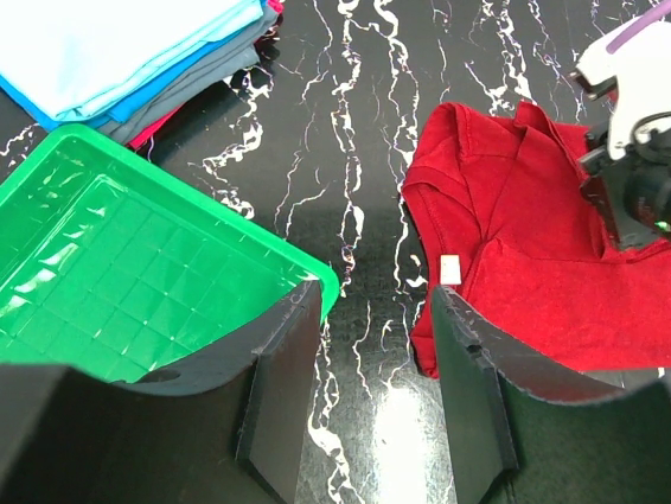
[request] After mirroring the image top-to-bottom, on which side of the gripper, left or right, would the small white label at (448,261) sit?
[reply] Right.
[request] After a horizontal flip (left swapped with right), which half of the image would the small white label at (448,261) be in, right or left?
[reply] Left.
